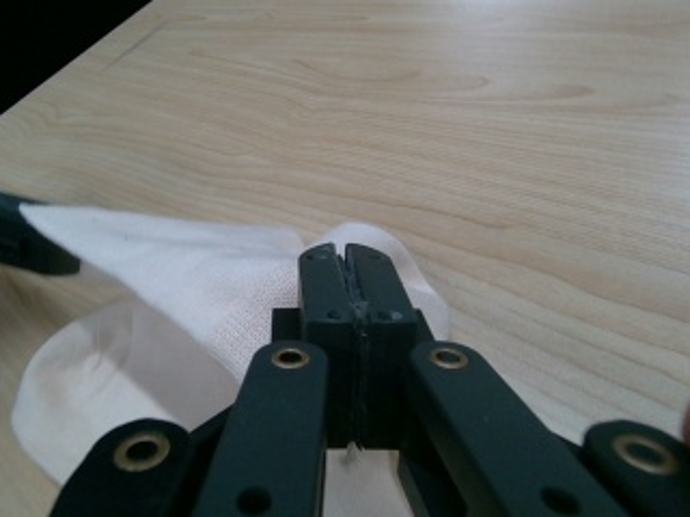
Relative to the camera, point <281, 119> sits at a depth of 288 mm.
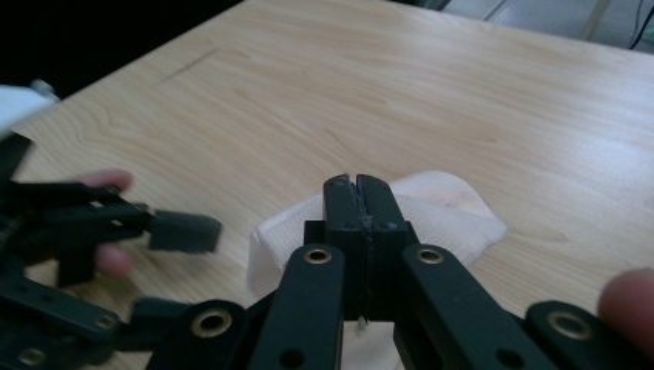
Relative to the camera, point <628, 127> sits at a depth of 260 mm.
